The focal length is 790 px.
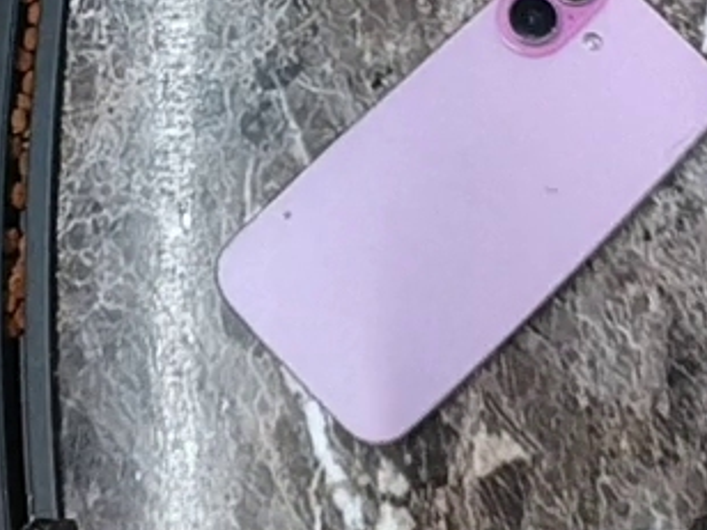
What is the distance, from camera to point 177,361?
219mm

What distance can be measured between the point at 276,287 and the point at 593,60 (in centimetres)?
10.8

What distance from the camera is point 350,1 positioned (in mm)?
223

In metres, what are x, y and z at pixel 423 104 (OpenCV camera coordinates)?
(0.019, -0.044, 0.212)

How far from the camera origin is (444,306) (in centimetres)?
20.9

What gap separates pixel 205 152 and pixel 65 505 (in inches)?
4.47

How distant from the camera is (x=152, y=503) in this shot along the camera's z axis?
217mm

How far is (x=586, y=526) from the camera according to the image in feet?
0.679

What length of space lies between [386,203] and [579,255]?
5.4cm

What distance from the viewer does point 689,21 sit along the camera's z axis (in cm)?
21.5

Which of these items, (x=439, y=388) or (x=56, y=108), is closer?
(x=439, y=388)

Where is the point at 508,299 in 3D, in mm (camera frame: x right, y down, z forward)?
(41, 9, 208)

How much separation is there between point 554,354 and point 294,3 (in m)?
0.126

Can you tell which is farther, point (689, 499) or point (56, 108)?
point (56, 108)

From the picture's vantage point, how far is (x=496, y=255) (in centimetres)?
20.8

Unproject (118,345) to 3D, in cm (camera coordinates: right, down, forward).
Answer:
(-6.8, 2.4, 22.1)

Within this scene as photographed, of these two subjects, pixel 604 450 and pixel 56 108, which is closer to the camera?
pixel 604 450

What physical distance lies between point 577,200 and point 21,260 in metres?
0.166

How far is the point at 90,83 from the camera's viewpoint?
0.227m

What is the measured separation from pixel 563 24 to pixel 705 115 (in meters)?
0.049

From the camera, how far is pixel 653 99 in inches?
8.12
